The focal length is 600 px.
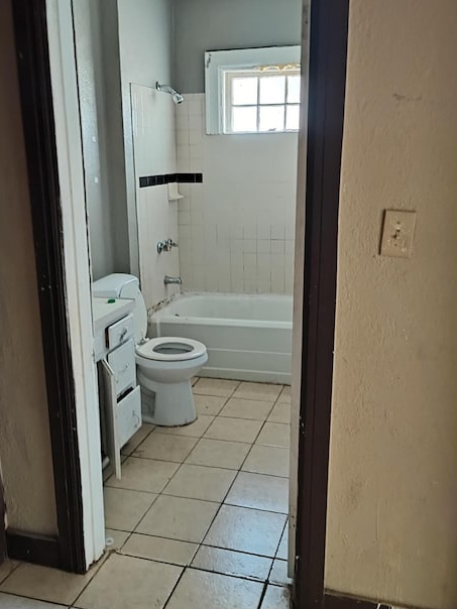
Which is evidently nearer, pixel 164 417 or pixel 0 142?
pixel 0 142

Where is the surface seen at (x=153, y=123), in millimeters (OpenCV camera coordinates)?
(-476, -1152, 3788)

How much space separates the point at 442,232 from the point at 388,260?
0.47 feet

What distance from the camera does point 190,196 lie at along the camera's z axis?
4.24 m

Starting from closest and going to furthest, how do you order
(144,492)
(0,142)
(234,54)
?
(0,142)
(144,492)
(234,54)

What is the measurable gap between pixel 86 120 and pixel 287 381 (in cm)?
193

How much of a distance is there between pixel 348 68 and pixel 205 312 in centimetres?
292

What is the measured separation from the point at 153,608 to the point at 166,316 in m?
2.24

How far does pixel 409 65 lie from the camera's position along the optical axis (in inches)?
55.9

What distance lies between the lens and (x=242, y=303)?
420cm

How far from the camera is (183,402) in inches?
124

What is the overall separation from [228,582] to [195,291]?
8.54 ft

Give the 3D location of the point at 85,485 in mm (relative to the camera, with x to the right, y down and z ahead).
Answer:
(-478, 604, 1991)

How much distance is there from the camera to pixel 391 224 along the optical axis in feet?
4.94

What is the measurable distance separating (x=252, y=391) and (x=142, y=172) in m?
1.50

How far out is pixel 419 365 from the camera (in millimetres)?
1579

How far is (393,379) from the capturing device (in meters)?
1.61

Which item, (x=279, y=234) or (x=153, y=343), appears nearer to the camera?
(x=153, y=343)

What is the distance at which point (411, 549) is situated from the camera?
1.71 m

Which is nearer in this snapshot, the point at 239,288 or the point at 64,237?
the point at 64,237

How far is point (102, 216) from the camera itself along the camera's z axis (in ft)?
11.2

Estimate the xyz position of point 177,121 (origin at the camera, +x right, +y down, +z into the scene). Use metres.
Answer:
(-0.36, -1.28, 4.16)

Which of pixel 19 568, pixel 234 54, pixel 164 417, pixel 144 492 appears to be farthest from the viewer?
pixel 234 54
